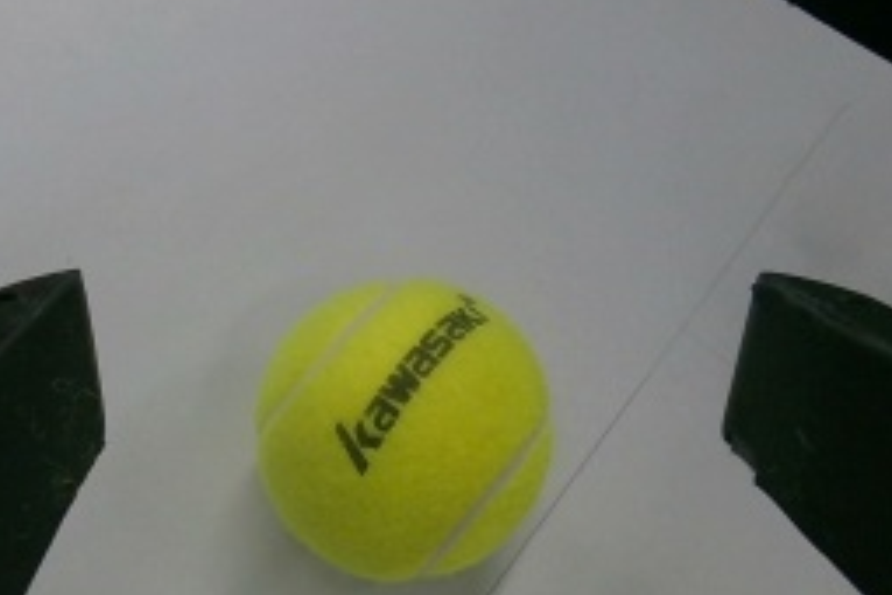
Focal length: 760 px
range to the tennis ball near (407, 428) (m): 0.138
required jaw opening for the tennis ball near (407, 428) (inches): 2.3
